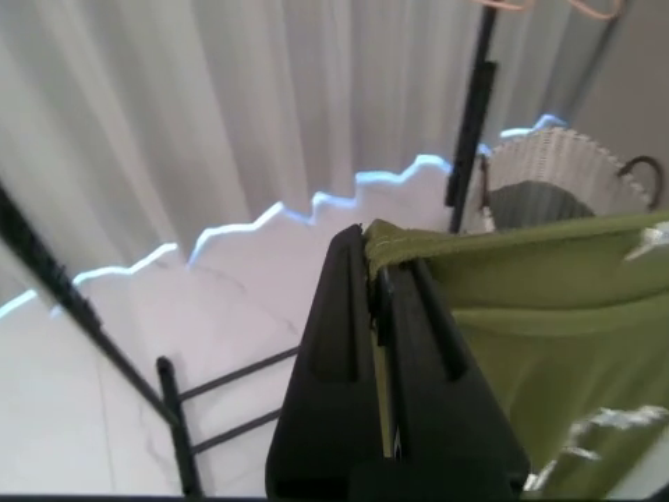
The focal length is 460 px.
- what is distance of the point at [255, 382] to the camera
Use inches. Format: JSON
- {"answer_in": 45.7}
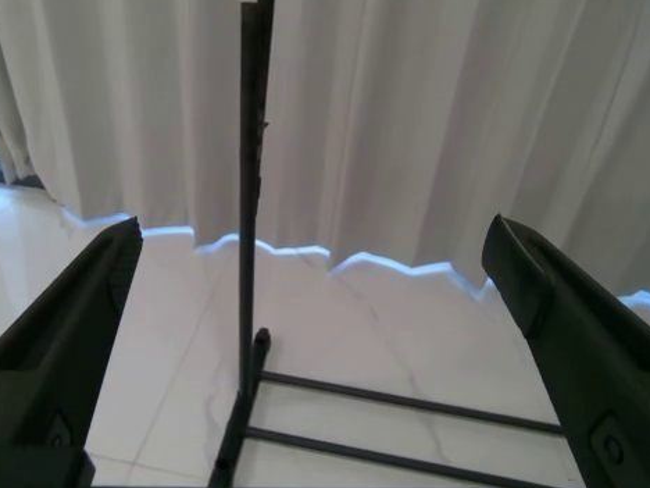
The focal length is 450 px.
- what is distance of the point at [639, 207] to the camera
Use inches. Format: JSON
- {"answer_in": 48.8}
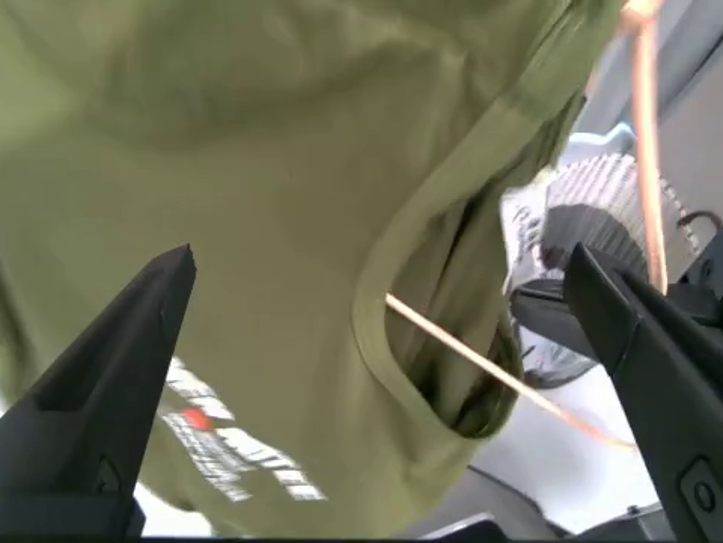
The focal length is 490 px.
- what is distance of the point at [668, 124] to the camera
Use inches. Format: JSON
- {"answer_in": 63.2}
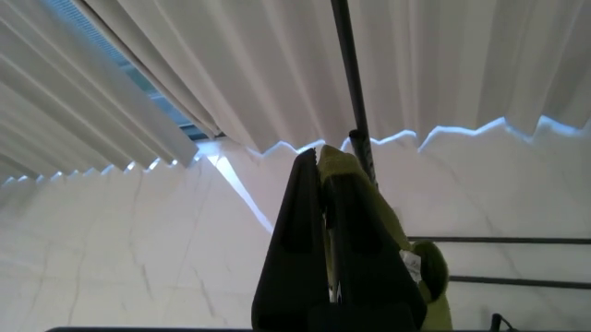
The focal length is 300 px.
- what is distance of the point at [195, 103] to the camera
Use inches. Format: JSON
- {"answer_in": 60.8}
